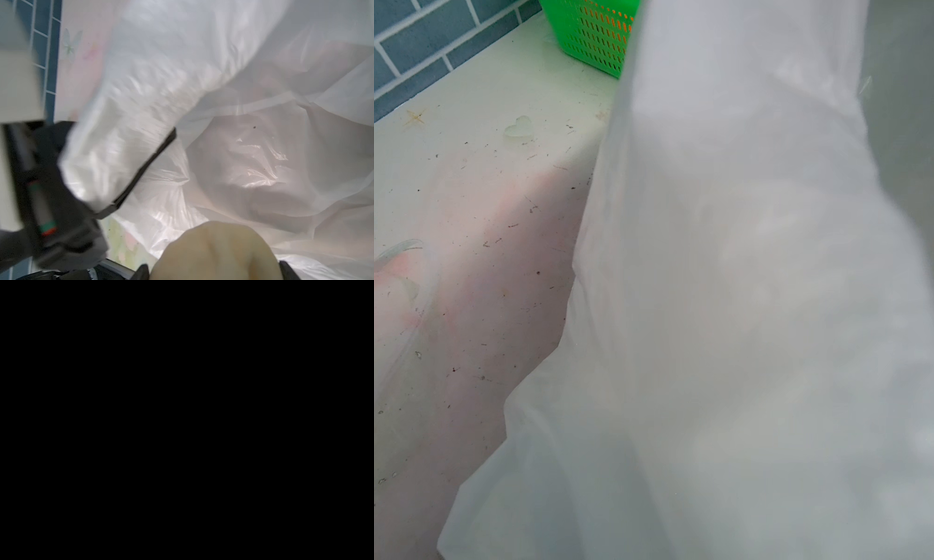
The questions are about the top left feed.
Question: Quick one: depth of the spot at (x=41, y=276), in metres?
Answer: It's 0.364 metres away.

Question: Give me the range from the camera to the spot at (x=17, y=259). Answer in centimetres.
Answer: I'd estimate 12.6 centimetres.

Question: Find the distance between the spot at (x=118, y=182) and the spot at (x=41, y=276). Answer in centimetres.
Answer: Somewhere around 38.5 centimetres.

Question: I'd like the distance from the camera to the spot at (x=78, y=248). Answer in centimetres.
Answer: The spot at (x=78, y=248) sits about 11.4 centimetres away.

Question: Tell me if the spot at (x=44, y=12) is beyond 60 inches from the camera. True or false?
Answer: false

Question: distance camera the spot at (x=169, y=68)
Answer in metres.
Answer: 0.078 metres or so.

